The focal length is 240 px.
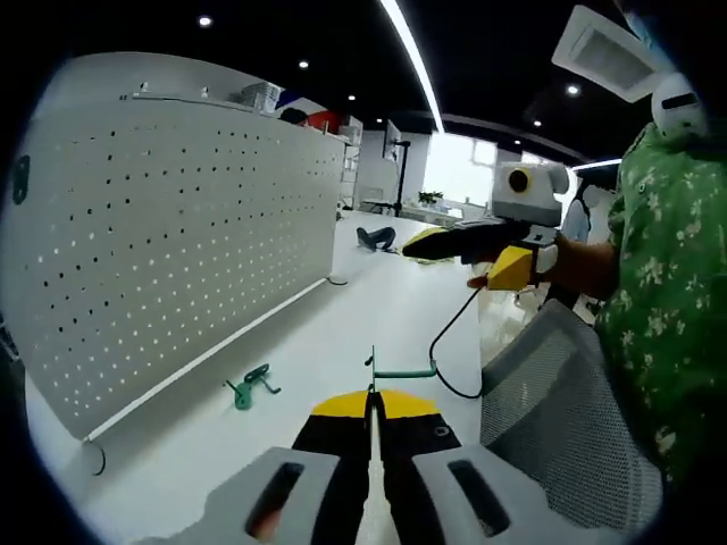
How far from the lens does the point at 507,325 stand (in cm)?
212.0

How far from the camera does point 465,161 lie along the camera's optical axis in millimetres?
4689

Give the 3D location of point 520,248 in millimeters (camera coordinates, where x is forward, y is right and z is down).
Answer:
(165, 122, -24)

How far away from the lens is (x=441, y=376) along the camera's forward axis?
354 millimetres

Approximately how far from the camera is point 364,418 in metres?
0.08

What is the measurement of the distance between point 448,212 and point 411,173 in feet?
7.24

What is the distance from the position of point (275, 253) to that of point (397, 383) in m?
0.32

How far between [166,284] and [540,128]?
206.51 inches

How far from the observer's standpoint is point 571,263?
21.8 cm

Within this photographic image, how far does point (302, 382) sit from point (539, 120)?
488.0cm

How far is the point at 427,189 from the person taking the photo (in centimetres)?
514.7

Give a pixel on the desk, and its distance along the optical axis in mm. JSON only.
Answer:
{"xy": [375, 307], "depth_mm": 553}

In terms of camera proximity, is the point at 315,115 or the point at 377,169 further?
the point at 377,169

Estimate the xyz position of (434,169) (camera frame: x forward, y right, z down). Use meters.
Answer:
(4.989, 1.483, -2.488)

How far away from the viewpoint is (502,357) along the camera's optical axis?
0.35 m

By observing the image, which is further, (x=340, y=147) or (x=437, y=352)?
(x=340, y=147)

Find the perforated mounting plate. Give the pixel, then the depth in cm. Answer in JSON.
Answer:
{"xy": [169, 239], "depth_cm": 21.7}

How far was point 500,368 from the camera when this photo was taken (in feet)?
1.12

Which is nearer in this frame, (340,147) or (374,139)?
(340,147)

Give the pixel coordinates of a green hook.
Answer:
[402,374]
